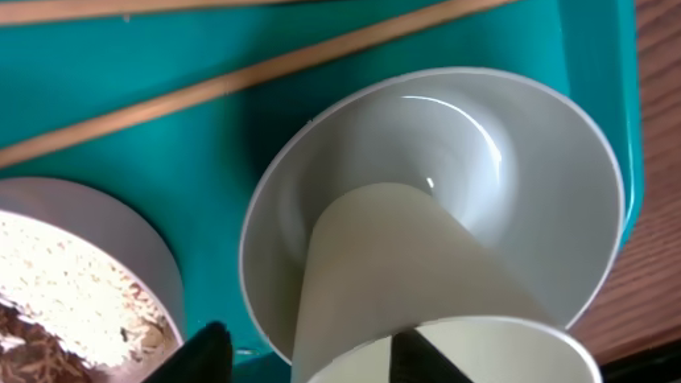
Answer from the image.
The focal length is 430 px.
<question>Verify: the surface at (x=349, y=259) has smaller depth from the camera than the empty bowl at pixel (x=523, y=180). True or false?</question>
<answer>true</answer>
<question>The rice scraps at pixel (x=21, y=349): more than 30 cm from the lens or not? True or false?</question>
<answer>false</answer>
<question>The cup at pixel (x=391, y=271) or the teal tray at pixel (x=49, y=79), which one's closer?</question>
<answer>The cup is nearer.</answer>
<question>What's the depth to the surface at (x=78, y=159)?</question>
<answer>I'd say 15.2 cm.</answer>
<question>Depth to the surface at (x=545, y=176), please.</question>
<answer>Maybe 15.0 cm.</answer>
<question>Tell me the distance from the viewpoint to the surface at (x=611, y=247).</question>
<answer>13.8 cm, roughly.</answer>
